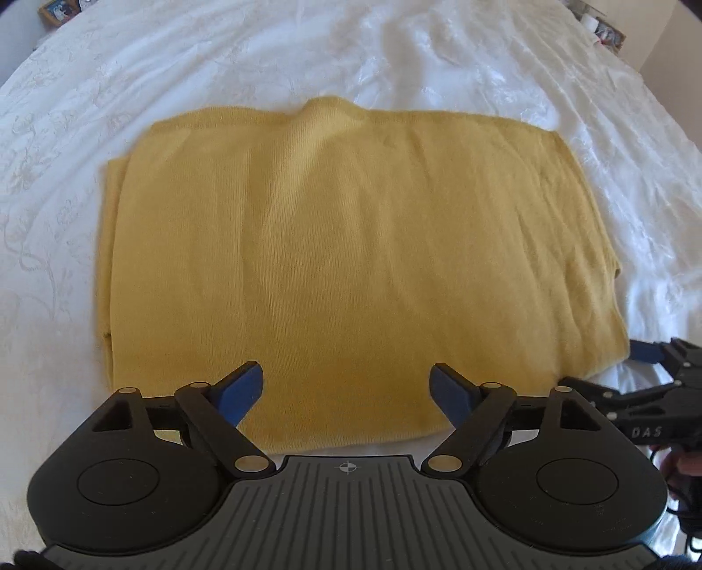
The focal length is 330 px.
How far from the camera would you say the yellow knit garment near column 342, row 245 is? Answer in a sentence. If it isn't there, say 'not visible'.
That's 18.9 centimetres.

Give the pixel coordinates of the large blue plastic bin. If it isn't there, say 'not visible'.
not visible

